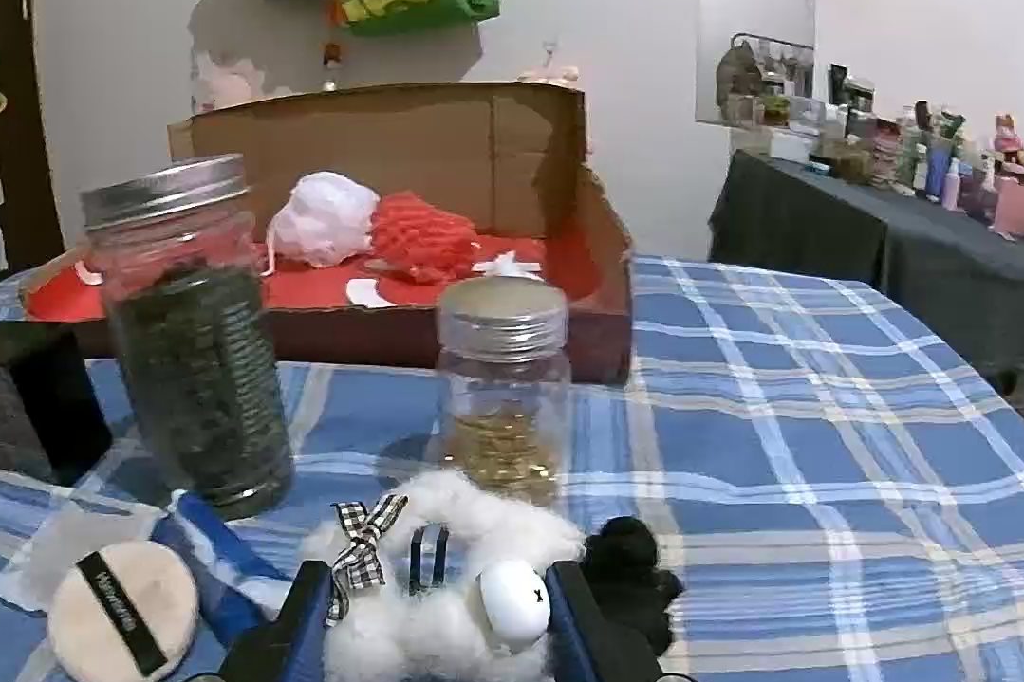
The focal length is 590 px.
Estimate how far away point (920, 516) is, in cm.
18.1
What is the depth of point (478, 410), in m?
0.181
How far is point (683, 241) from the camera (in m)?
1.250
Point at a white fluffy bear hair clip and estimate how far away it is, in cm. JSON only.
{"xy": [474, 629], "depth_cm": 9.8}
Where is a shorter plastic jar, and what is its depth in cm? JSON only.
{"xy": [506, 424], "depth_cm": 18.2}
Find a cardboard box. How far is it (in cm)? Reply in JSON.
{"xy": [495, 154], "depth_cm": 45.7}
